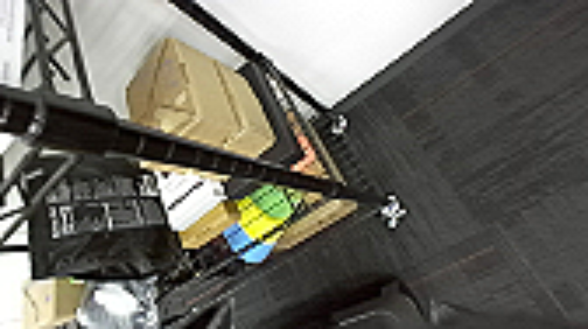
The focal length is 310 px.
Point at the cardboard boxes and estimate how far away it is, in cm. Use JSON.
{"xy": [197, 96], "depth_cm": 46.6}
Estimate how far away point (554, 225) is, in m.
0.817
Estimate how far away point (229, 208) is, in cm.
60.1
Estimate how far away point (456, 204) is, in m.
0.941
